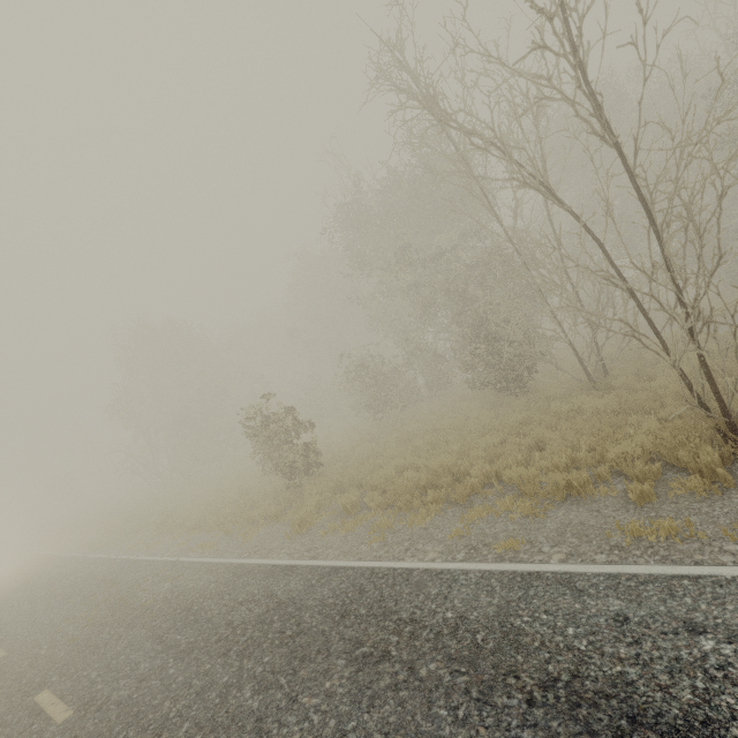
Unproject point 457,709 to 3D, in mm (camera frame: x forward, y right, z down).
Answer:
(3209, 767, 2963)

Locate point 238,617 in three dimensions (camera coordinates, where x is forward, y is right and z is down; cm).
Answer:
(608, -216, 409)

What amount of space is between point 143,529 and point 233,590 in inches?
515

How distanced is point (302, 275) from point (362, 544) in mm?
30531

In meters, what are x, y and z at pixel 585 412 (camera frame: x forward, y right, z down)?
(9.91, 5.81, 1.16)

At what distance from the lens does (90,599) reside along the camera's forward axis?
965 cm

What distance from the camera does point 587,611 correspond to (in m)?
3.77

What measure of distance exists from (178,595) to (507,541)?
6935mm

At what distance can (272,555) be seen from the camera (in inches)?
341

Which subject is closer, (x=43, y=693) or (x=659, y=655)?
(x=659, y=655)

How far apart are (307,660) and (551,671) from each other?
280cm

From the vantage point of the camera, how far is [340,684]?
12.9 ft

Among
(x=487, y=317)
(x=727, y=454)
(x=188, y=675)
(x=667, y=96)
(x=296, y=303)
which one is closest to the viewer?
(x=188, y=675)

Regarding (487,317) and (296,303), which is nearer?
(487,317)

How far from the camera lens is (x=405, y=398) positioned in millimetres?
22281

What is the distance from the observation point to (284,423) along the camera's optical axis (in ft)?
41.4

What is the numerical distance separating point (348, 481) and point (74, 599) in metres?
8.11

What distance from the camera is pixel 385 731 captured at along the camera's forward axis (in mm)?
3244

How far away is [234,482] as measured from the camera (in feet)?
61.8

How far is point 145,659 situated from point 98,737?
1.37m

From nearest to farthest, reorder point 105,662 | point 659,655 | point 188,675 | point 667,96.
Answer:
point 659,655
point 188,675
point 105,662
point 667,96

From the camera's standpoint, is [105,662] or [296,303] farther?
[296,303]

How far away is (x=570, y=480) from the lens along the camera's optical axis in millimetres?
6492
